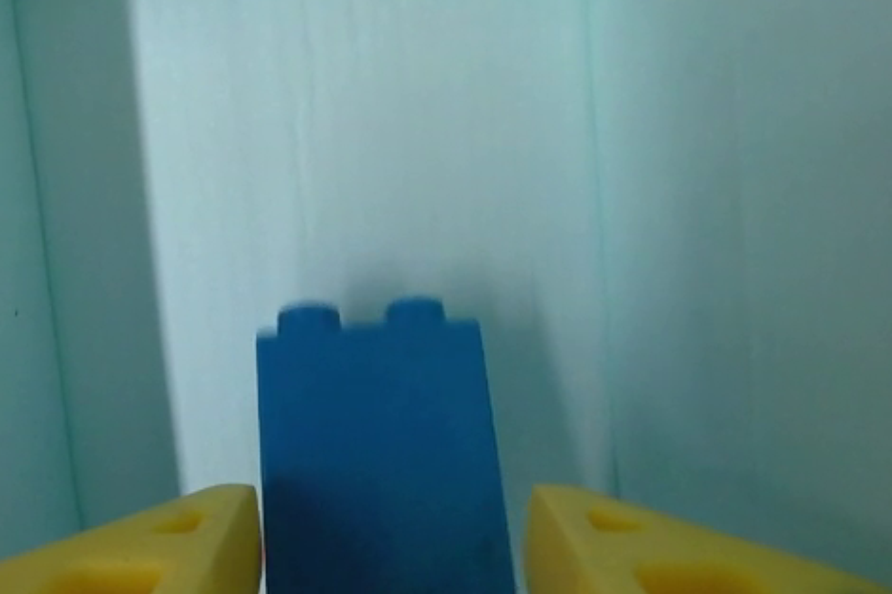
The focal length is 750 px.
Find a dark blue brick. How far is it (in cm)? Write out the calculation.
Location: (384, 475)
Endpoints: (261, 473), (498, 452)
Size in pixels = sqrt((498 - 261)^2 + (473 - 452)^2) = 238 px
Actual size: about 3.2 cm
Distance = focal length * actual size / size in pixels = 750 * 3.2 / 238 = 10.1 cm
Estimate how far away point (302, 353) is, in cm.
10.5
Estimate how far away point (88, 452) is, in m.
0.13
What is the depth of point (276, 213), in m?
0.13
